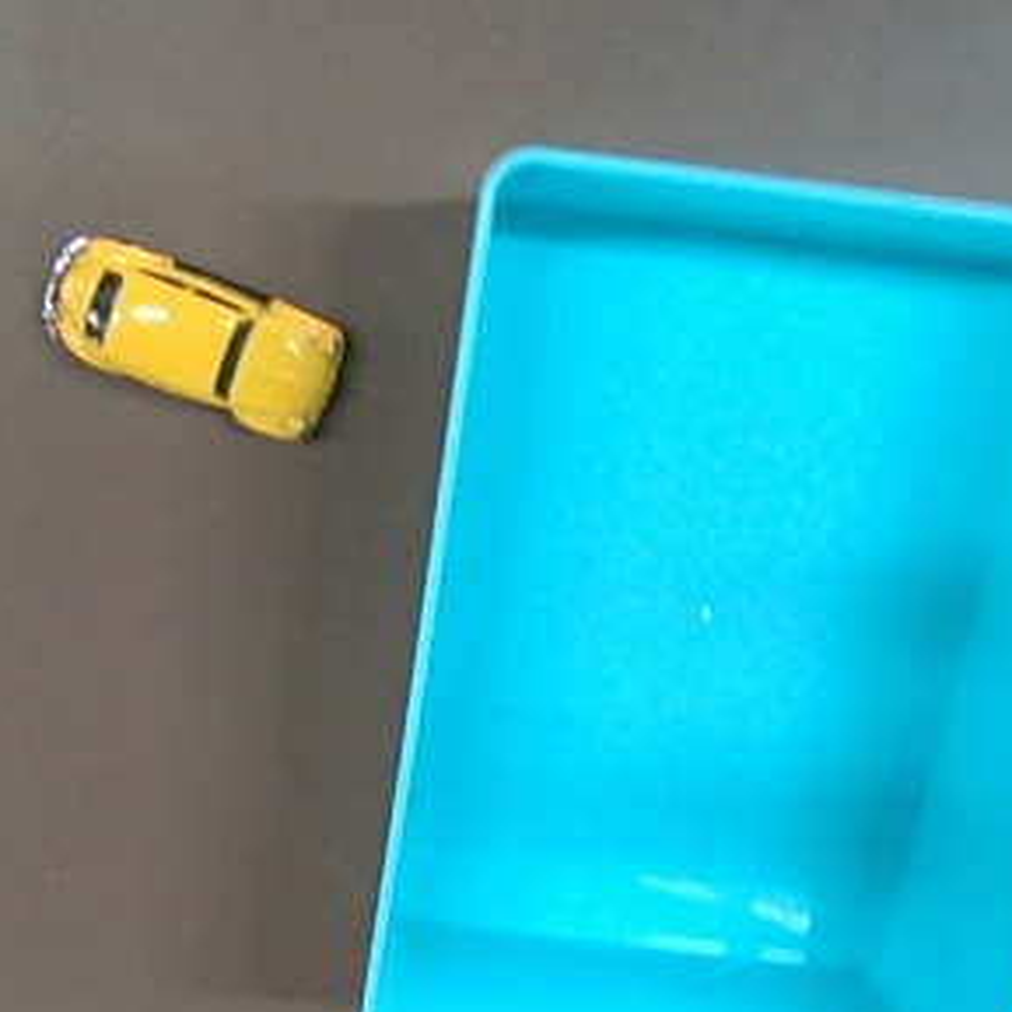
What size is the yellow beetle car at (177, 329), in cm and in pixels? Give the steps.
Physical size: about 11.2 cm
Endpoints: (49, 277), (331, 392)
Size in pixels = sqrt((331 - 49)^2 + (392 - 277)^2) = 305 px
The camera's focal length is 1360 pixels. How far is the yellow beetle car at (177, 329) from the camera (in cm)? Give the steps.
Depth = focal length * physical size / size in pixels = 1360 * 11.2 / 305 = 49.9 cm
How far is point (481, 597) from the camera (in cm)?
54.3
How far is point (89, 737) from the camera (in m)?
0.563
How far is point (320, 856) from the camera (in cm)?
57.7
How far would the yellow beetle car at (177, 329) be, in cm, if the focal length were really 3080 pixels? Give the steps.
Depth = focal length * physical size / size in pixels = 3080 * 11.2 / 305 = 113.1 cm
